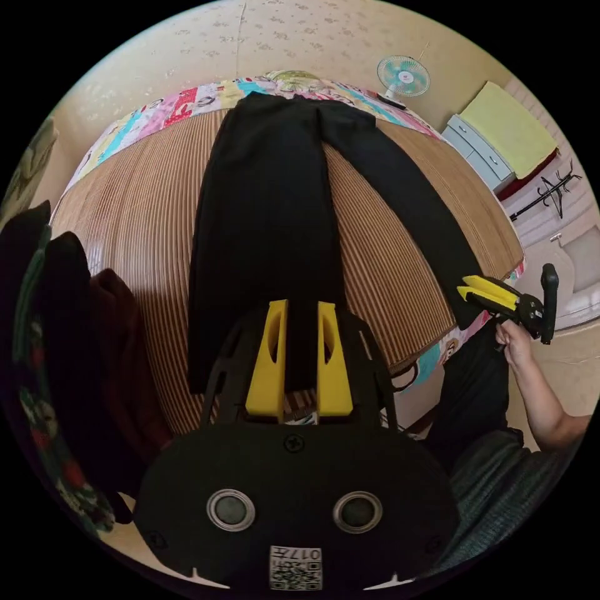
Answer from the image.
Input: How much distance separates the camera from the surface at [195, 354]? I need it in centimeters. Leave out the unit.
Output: 16.3
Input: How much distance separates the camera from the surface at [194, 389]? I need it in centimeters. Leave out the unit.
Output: 15.4
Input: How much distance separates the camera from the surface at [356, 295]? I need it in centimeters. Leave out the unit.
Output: 20.9
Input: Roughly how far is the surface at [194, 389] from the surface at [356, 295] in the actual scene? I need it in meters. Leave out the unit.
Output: 0.214
